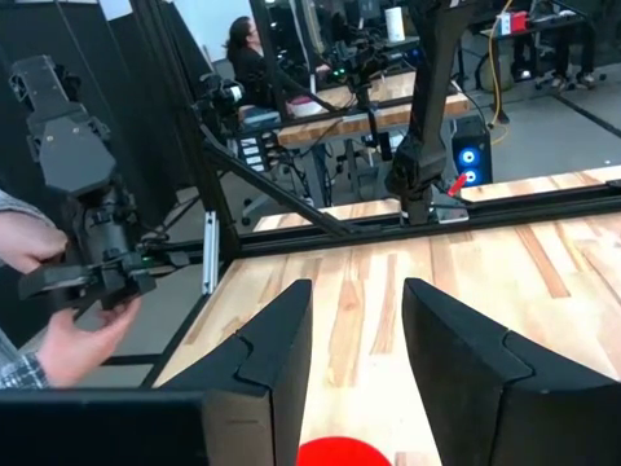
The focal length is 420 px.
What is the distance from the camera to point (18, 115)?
276.5 cm

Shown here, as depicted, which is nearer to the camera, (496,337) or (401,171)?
(496,337)

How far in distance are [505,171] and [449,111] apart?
1.812m

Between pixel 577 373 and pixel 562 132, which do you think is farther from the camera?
pixel 562 132

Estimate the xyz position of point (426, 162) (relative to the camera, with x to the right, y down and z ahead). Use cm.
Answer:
(18.5, -11.2, 66.4)

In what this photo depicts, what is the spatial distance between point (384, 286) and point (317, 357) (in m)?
0.166

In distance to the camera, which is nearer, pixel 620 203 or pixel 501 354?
pixel 501 354

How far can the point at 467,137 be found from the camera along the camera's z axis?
2.390 m

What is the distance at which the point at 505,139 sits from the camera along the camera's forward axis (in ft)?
12.443

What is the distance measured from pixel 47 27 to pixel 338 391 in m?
3.593

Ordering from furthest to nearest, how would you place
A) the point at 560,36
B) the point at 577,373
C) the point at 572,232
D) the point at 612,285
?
the point at 560,36
the point at 572,232
the point at 612,285
the point at 577,373

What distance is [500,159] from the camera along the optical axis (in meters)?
3.377

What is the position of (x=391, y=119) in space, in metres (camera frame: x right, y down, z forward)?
(0.346, -0.483, 1.783)

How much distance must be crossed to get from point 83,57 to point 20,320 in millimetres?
1998

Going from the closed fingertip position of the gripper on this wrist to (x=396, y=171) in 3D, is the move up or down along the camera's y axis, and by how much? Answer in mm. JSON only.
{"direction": "up", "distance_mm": 123}

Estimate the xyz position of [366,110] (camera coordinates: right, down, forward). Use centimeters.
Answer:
(24.8, -53.8, 184.3)

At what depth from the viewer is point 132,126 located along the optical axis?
144.52 inches

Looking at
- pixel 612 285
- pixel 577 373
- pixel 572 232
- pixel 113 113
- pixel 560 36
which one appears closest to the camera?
pixel 577 373

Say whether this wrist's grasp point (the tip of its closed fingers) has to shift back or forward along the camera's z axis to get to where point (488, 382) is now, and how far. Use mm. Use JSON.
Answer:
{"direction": "back", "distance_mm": 46}

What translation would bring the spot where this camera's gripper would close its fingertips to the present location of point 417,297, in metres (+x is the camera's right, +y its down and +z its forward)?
(0.009, -0.004, -0.015)

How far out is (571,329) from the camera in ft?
1.540

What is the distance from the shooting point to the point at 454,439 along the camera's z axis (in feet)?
0.251

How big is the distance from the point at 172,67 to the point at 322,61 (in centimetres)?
163.7

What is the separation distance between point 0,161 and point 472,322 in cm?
319.5

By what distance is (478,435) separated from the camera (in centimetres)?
6.7

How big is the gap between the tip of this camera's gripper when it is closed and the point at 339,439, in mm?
305

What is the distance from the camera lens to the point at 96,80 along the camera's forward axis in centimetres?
335.8
